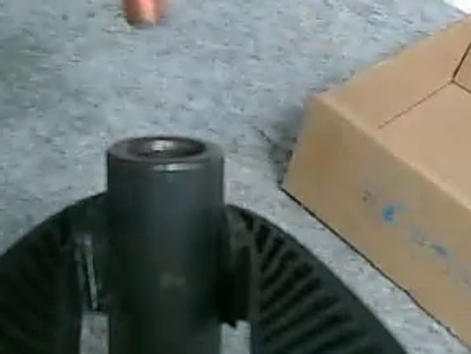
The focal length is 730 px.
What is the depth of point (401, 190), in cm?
25.8
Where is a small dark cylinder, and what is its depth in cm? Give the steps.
Pixel: (165, 185)
Edge pixels: (110, 260), (219, 260)
Apparent size = 219 - 110 = 109 px
Physical size ~ 1.7 cm
Depth = focal length * physical size / apparent size = 730 * 1.7 / 109 = 11.4 cm
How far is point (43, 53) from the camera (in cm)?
35.0
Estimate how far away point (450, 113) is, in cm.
37.3
